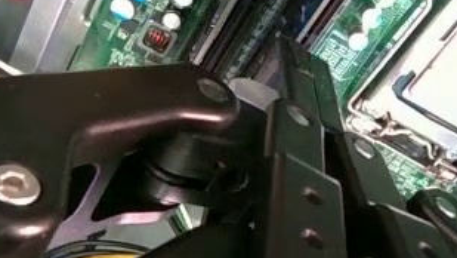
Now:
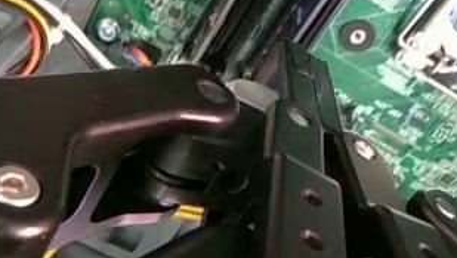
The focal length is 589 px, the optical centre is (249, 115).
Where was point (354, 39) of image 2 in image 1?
hidden
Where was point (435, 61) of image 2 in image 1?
[382, 125]
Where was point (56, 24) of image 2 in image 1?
hidden
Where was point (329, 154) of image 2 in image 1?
on the gripper
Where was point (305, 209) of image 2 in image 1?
on the gripper
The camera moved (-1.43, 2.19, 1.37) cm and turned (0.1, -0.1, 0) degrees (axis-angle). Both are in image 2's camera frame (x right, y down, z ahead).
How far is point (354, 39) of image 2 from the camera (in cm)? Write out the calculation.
Match in image 1: hidden, so can't triangulate
Depth ≈ 19.8 cm
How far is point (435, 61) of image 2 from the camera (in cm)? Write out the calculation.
Match in image 1: (382, 125)
Lens distortion: small
Without the rotation = (382, 125) rotated by (-0.1, 0.1, 0) degrees = (383, 126)
Disparity in y = 126 − 61 = 65 px
Pixels from centre = 126 − 115 = 11 px
Depth = (focal length × move down − pixels from centre × move ahead) ÷ disparity = (589 × 2.19 − 11 × 1.37) ÷ 65 = (1289.91 − 15.07) ÷ 65 = 1274.84 ÷ 65 = 19.6 cm
